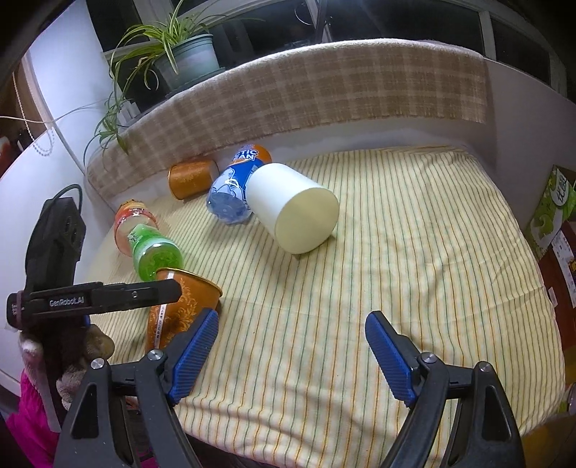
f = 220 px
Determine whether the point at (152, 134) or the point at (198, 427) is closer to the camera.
point at (198, 427)
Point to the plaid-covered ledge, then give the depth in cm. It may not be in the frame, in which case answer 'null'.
(305, 93), 26.9 cm
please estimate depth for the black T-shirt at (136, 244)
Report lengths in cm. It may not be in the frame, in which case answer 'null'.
null
